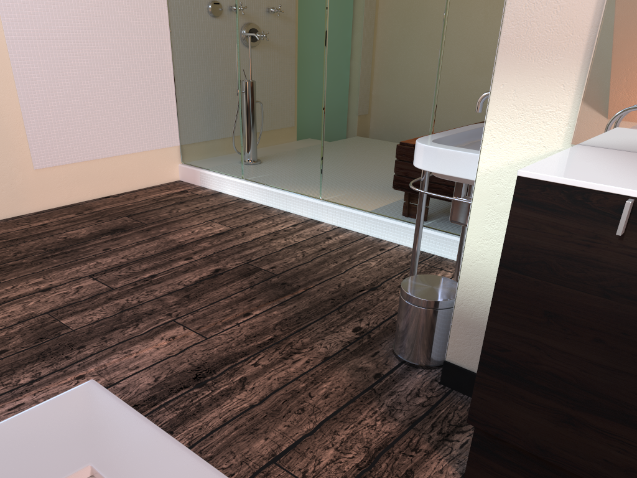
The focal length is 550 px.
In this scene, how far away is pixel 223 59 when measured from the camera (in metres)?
3.51

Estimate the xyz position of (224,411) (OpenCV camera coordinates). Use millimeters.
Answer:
(-294, 468, 1721)

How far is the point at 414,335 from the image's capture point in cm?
190

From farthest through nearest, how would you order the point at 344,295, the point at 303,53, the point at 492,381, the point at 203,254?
the point at 303,53, the point at 203,254, the point at 344,295, the point at 492,381

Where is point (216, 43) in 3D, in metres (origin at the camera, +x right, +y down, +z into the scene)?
(-0.65, -1.38, 3.50)

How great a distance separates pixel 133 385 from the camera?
182cm

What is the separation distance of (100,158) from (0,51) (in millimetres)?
832

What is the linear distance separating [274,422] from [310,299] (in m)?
0.81

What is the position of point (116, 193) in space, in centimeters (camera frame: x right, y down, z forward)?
(-139, -47, 379)

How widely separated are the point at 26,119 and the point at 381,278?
226 centimetres

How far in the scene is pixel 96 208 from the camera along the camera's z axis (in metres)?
3.49

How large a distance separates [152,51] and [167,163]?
77 cm

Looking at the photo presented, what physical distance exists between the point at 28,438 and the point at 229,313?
5.38 feet

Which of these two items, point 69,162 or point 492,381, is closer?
point 492,381

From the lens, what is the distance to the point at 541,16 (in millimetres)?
1308

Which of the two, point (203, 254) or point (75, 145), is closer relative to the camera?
point (203, 254)

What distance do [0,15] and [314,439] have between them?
2835 millimetres

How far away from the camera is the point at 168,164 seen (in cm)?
405

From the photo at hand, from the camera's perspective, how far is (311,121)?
3.20 metres

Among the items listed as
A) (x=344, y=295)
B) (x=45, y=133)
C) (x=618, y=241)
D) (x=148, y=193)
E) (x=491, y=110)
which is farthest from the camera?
(x=148, y=193)

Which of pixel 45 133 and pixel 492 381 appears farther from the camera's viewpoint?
pixel 45 133

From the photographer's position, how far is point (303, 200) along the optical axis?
3406 mm

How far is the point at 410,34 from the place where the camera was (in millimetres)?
2647
